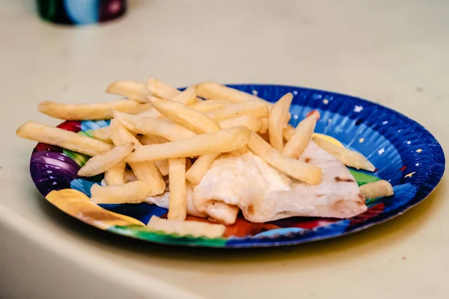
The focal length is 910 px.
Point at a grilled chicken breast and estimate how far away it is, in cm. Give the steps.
Position in the image: (271, 190)
Edges: (147, 199), (358, 187)
Size in the image = √((358 - 147)² + (199 - 187)²) = 211 px
Physical size ≈ 11.1 cm
Depth = focal length · physical size / size in the image = 910 · 11.1 / 211 = 47.9 cm
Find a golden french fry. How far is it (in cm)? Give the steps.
Position in the image: (194, 146)
Edges: (126, 159), (249, 135)
Size in the image = √((249 - 126)² + (159 - 135)²) = 125 px
Physical size ≈ 6.6 cm
Depth = focal length · physical size / size in the image = 910 · 6.6 / 125 = 48.0 cm
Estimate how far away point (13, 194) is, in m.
0.517
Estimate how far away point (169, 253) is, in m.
0.453
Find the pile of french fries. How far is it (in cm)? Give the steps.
Position in the image: (181, 138)
Edges: (19, 135), (358, 153)
Size in the image = √((358 - 19)² + (153 - 135)²) = 339 px
Physical size ≈ 18.8 cm
Depth = focal length · physical size / size in the image = 910 · 18.8 / 339 = 50.5 cm
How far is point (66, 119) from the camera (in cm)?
57.5
